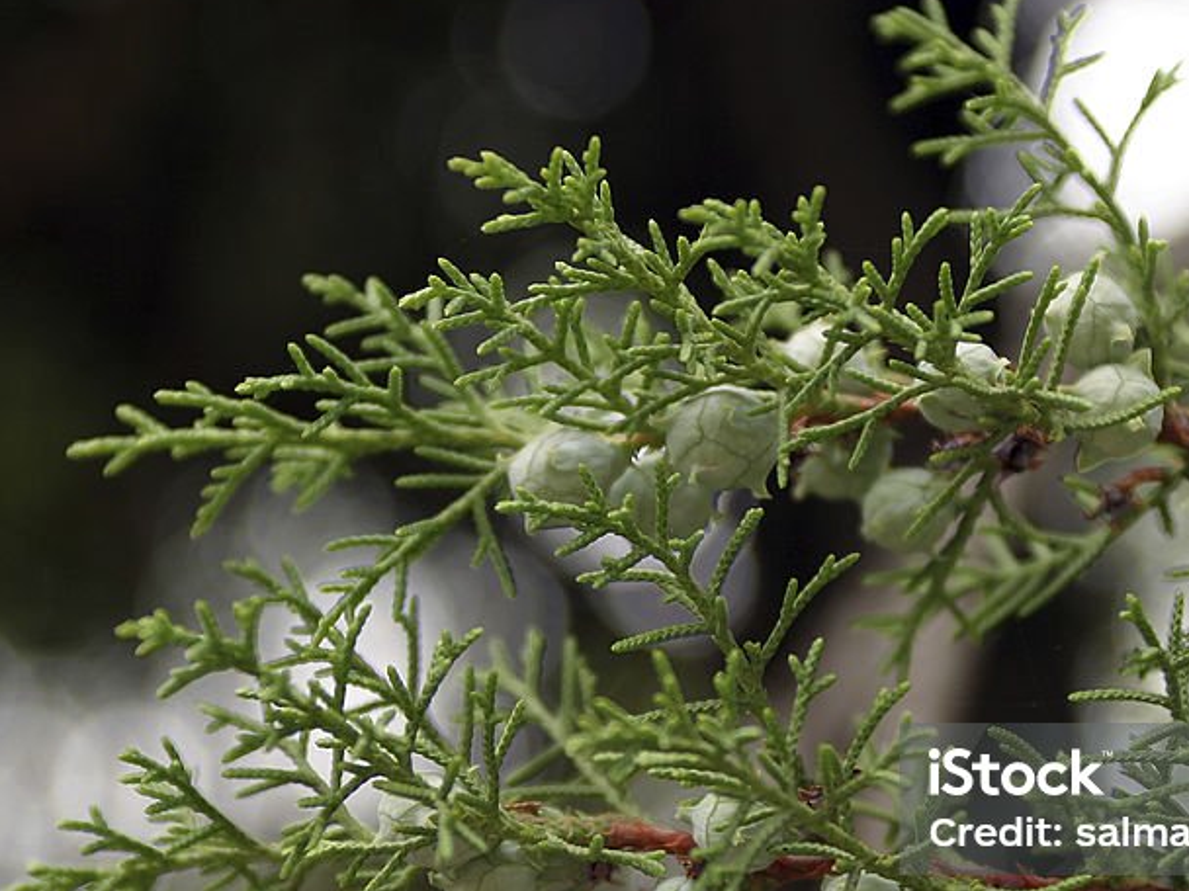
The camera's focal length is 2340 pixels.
Q: How long is the immature cone located at (564, 466) please? A rough figure will do.
A: 12 millimetres
Q: how far away is the immature cone located at (564, 466) from the camera in this shot
A rough figure will do.
A: 238 millimetres
